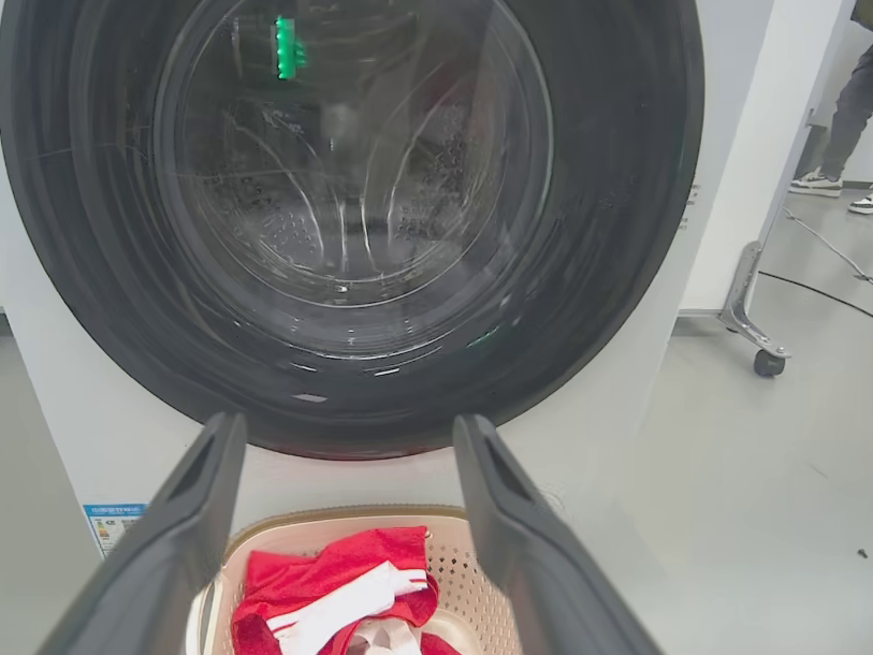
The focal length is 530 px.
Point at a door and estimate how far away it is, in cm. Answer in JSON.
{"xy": [78, 233], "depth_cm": 35.7}
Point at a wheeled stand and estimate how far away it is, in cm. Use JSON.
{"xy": [768, 352], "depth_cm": 98.3}
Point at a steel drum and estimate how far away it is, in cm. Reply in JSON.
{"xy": [360, 213], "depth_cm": 43.5}
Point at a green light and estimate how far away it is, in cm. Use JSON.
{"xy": [284, 47], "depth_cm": 36.3}
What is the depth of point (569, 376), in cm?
42.5
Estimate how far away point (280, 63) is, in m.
0.370
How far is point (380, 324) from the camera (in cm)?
46.3
